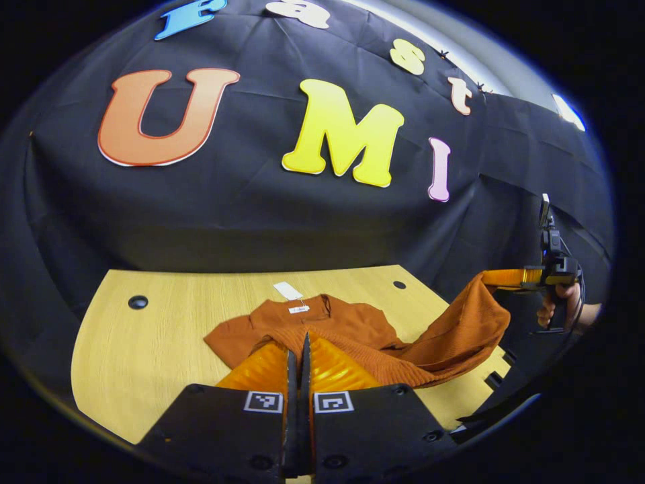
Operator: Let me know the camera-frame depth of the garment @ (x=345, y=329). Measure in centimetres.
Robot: About 45.5 cm.
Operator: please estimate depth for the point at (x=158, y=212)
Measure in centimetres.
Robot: Roughly 40.7 cm.
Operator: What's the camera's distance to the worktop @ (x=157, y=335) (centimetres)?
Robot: Close to 29.6 cm.
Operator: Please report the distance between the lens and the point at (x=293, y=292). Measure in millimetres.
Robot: It's about 587 mm away.
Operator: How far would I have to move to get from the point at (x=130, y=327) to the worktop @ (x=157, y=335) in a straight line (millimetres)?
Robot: The distance is about 76 mm.
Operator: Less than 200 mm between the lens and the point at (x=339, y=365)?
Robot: Yes
